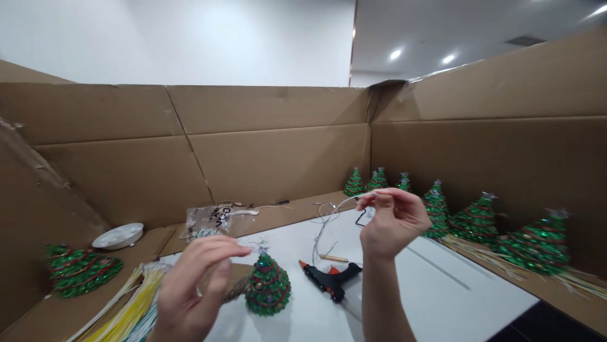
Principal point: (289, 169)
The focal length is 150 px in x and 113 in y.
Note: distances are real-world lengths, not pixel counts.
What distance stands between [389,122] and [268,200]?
0.680 meters

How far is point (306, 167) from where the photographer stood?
70.7 centimetres

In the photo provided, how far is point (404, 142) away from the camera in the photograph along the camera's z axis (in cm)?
59.3

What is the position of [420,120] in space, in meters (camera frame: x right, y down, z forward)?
(0.457, -0.225, 0.520)

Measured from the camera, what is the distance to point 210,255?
0.466 feet

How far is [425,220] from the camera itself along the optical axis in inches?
6.52

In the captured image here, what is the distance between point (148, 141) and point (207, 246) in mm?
527

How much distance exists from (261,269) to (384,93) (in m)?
0.869

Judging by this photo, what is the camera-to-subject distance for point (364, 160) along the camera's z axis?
0.770 metres

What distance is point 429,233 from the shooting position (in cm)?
45.7

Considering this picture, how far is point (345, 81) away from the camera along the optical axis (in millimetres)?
1782

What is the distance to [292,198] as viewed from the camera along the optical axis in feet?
2.410

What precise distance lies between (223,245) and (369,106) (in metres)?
0.784

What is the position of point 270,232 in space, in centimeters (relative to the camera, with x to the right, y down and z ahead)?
(-7.0, 30.1, 53.5)

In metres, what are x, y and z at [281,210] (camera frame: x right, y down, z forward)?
(-0.036, 0.245, 0.663)

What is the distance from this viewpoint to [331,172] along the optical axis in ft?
2.453

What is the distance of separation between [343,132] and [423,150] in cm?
31.2

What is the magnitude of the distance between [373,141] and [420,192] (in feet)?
1.163
